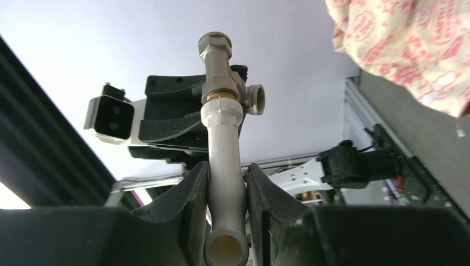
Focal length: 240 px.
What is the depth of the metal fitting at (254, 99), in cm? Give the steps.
Actual span ≈ 2.3 cm
Edges: (254, 85), (254, 114)
Apparent span = 114 - 85 = 29 px
Depth = focal length * actual span / apparent span = 240 * 2.3 / 29 = 19.0 cm
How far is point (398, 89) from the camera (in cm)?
44.9
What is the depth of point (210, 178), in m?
0.131
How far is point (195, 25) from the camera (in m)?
0.621
